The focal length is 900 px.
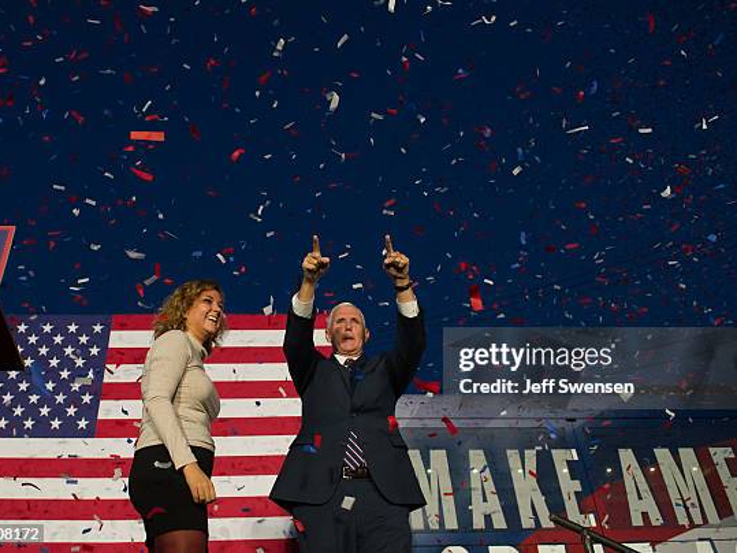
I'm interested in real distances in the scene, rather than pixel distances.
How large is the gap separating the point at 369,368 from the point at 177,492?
43.5 inches

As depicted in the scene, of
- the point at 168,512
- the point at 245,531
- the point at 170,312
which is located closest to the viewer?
the point at 168,512

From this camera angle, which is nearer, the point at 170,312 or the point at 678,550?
the point at 170,312

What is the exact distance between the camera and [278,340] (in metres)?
5.28

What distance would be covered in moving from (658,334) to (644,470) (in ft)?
10.7

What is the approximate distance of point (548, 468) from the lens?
5071 mm

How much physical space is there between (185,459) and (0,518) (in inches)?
95.6

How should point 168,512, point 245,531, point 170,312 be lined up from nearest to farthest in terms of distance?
point 168,512, point 170,312, point 245,531

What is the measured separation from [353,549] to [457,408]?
2.28m

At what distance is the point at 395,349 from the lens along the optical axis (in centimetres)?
361

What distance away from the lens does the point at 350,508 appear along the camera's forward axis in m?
3.29

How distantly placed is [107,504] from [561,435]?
257cm

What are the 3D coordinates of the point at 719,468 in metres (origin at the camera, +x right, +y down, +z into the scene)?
(2.03, 1.11, 5.21)

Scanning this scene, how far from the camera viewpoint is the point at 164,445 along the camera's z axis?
9.20 ft

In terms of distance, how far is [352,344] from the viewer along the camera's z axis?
147 inches

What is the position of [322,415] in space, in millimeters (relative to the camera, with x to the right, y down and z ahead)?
(-181, 539, 3502)

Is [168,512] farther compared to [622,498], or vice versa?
[622,498]

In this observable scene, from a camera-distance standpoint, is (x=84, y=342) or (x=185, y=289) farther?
(x=84, y=342)

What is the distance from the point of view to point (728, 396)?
7.09 metres

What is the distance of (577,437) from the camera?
529 centimetres

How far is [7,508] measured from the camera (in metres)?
4.68

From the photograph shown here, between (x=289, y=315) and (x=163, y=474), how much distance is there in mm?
953

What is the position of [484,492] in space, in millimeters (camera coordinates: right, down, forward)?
(633, 1173, 4911)
